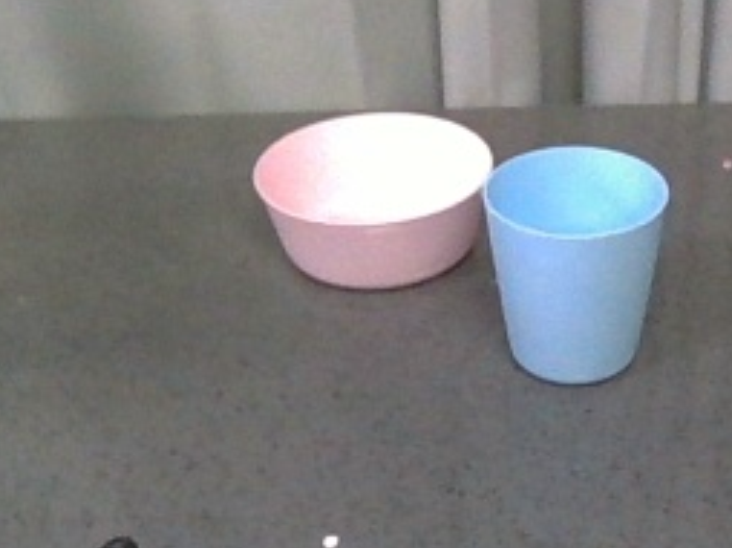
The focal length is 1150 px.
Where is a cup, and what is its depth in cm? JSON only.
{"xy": [572, 209], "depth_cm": 50.9}
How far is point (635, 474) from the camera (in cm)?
44.9
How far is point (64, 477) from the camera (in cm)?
45.0
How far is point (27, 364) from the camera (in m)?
0.514
